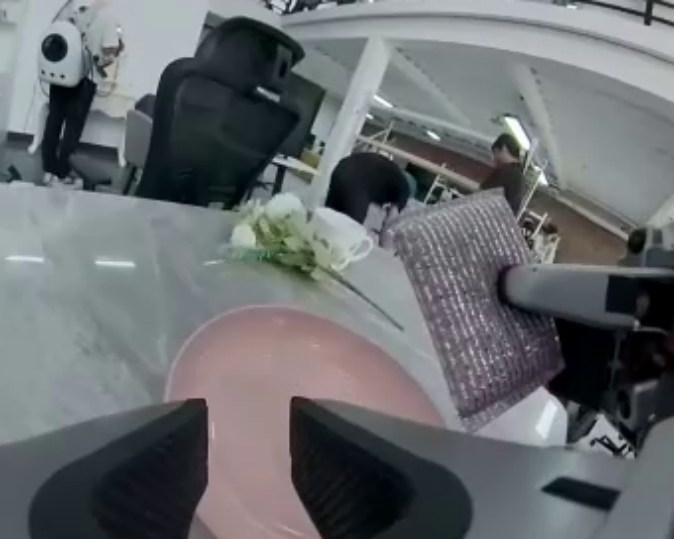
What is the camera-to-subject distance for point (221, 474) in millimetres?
163

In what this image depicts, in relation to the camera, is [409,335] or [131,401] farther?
[409,335]

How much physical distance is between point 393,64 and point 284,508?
445.7 cm

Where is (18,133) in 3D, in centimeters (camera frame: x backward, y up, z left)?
(-170.5, 138.9, 307.0)

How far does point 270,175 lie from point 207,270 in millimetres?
1692

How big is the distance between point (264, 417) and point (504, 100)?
4.510 metres

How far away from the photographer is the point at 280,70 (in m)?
0.684

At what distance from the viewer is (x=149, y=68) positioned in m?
2.369

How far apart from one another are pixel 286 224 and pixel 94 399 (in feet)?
1.191

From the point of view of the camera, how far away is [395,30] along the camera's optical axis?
279.1cm

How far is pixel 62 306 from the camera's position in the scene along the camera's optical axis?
19.6 cm

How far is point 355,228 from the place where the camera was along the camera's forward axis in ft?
1.823

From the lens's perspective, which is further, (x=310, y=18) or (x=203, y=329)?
(x=310, y=18)

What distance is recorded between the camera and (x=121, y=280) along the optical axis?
26.7cm

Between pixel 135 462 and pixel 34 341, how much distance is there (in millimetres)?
214

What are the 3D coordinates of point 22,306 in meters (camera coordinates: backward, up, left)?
(-0.168, -0.038, 0.268)

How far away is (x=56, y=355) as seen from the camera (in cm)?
16.0

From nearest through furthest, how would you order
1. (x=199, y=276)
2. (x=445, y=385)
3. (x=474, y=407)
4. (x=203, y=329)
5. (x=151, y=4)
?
(x=474, y=407)
(x=203, y=329)
(x=199, y=276)
(x=445, y=385)
(x=151, y=4)

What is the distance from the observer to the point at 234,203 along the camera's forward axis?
3.274 ft

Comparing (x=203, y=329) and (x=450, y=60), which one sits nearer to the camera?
(x=203, y=329)

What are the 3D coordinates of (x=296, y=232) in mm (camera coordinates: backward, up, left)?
(-473, 58, 63)

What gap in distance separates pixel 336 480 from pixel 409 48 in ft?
13.045

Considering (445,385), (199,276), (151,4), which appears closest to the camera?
(199,276)
